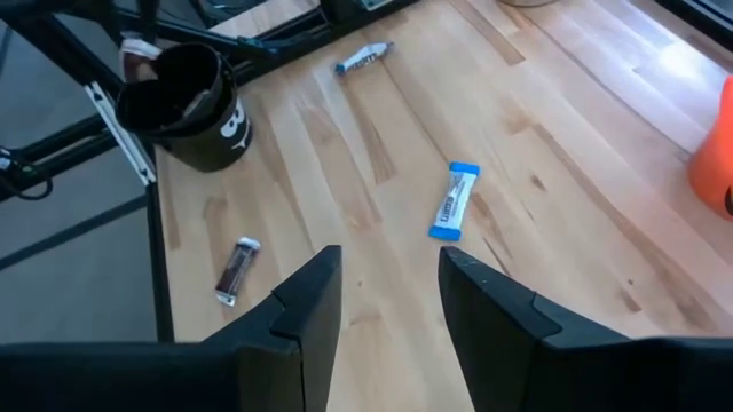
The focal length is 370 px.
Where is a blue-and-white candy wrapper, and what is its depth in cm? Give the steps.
Location: (464, 171)
Edges: (442, 240), (466, 163)
Span in pixels = sqrt((466 - 442)^2 + (240 - 163)^2) = 81 px
Physical span ≈ 9.3 cm
Distance = focal length * physical span / span in pixels = 370 * 9.3 / 81 = 42.5 cm
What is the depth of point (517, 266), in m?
0.376
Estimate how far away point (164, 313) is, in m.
0.444
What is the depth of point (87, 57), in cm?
48.9
